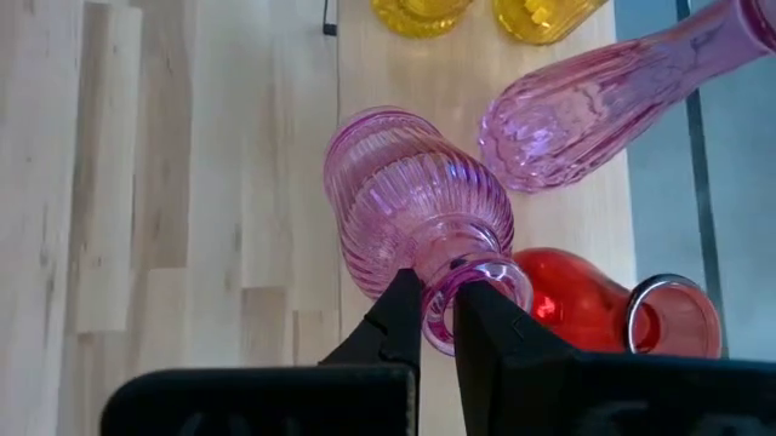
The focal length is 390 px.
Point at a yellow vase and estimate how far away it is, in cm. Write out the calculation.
Pixel: (421, 18)
Edge pixels: (380, 18), (458, 18)
Size in pixels = 458 − 380 = 78 px
Real size ≈ 4.7 cm
Distance = focal length × real size ÷ size in pixels = 390 × 4.7 ÷ 78 = 23.5 cm
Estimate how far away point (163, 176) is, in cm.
33.5
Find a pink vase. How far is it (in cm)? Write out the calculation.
Pixel: (418, 200)
Edge pixels: (348, 268), (495, 178)
Size in pixels = √((495 − 348)² + (268 − 178)²) = 172 px
Real size ≈ 5.5 cm
Distance = focal length × real size ÷ size in pixels = 390 × 5.5 ÷ 172 = 12.5 cm
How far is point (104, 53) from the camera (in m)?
0.335
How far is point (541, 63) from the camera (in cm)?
25.9
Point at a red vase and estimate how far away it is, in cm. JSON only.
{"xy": [658, 320], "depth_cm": 14.7}
